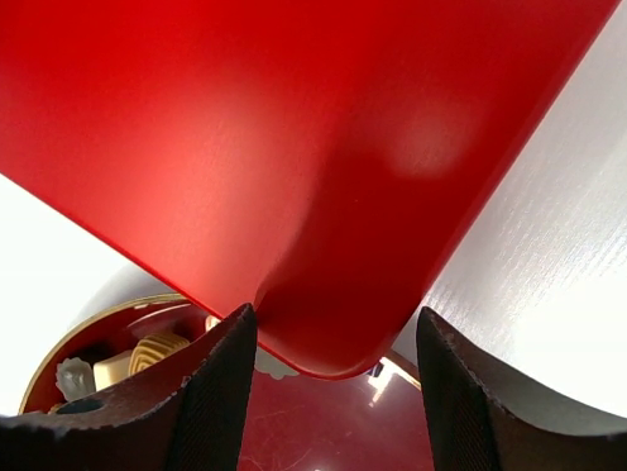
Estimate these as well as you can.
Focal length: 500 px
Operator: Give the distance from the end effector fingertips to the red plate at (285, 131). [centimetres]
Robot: 5.7
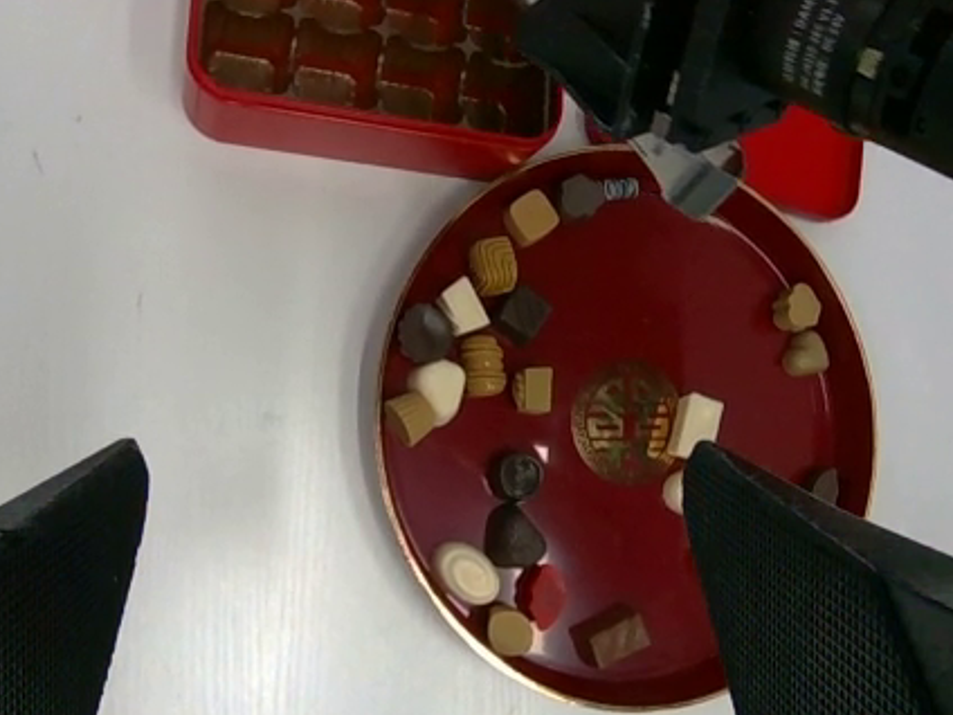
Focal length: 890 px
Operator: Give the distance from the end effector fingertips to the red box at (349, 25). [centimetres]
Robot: 37.8
